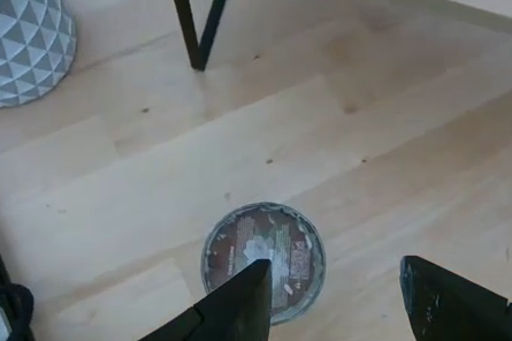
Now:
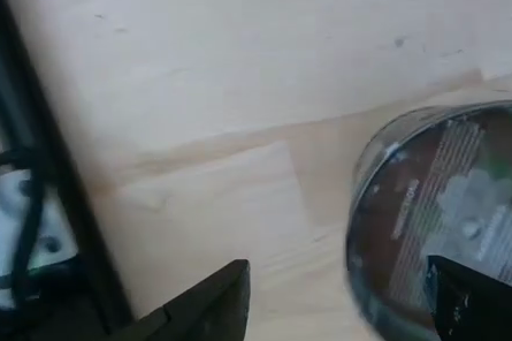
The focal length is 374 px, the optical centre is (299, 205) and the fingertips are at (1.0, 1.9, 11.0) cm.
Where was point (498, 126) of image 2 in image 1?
[258, 216]
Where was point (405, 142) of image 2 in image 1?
[220, 227]
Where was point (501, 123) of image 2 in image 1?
[258, 215]
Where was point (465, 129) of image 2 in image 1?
[246, 220]
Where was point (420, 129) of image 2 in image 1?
[228, 223]
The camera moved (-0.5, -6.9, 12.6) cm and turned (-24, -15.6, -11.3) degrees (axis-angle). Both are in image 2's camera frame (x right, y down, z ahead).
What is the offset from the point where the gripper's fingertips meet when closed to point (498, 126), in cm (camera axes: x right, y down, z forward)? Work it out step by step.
In image 1: (258, 216)
Lens distortion: small
With the camera's turn undone = (258, 216) rotated by (24, 15.6, 11.3) degrees = (378, 52)
Shift in x = 378 - 498 = -120 px
Pixels from centre = 378 - 299 = 79 px
Depth = (focal length * move right - pixels from centre * move ahead) / shift = (374 * (-0.5) - 79 * 12.6) / (-120) = (-187 - 995.4) / (-120) = -1182.4 / (-120) = 9.9 cm
Right of the camera = (x - centre x) * depth / focal length = (498 - 299) * 9.9 / 374 = 5.3 cm
Down from the camera = (y - centre y) * depth / focal length = (126 - 205) * 9.9 / 374 = -2.1 cm
From the fingertips = (right, down, depth) - fingertips = (5.3, -2.1, 9.9) - (1.0, 1.9, 11.0) = (4.3, -4.0, -1.1) cm
Is that point where the fingertips would close? no
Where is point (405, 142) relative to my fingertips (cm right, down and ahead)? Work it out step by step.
In image 1: (220, 227)
Lens distortion: small
With the camera's turn undone = (220, 227) rotated by (24, 15.6, 11.3) degrees = (335, 59)
Shift in y = 59 - 142 = -83 px
Pixels from centre = 59 - 205 = -146 px
Depth = (focal length * move down - pixels from centre * move ahead) / shift = (374 * (-6.9) - (-146) * 12.6) / (-83) = (-2580.6 - (-1839.6)) / (-83) = -741 / (-83) = 8.9 cm
Right of the camera = (x - centre x) * depth / focal length = (405 - 299) * 8.9 / 374 = 2.5 cm
Down from the camera = (y - centre y) * depth / focal length = (142 - 205) * 8.9 / 374 = -1.5 cm
From the fingertips = (right, down, depth) - fingertips = (2.5, -1.5, 8.9) - (1.0, 1.9, 11.0) = (1.5, -3.4, -2.1) cm
Is that point where the fingertips would close? no
